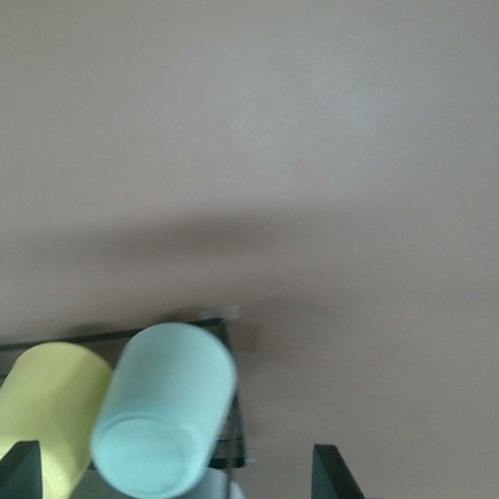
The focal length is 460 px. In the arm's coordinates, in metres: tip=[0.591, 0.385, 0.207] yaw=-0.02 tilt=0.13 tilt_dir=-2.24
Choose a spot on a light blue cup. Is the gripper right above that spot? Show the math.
Light blue cup: pixel (175, 376)
Where the gripper would land: (205, 347)
Offset right in the picture ~ -0.014 m
Offset up in the picture ~ -0.005 m
Picture right, in the arm's axes = (cos(yaw), sin(yaw)) = (cos(-0.02), sin(-0.02)) = (1.000, -0.020)
Picture up, in the arm's axes = (-sin(yaw), cos(yaw)) = (0.020, 1.000)
Move = offset right * picture right + offset up * picture up = -0.014 * (1.000, -0.020) + (-0.005) * (0.020, 1.000) = (-0.014, -0.005) m
Target = tip + move = (0.591, 0.385) + (-0.014, -0.005) = (0.577, 0.380) m
Distance to move = sqrt((-0.014)**2 + (-0.005)**2) = 0.015 m
Lined up (within 0.02 m)? 0.015 < 0.02, so yes
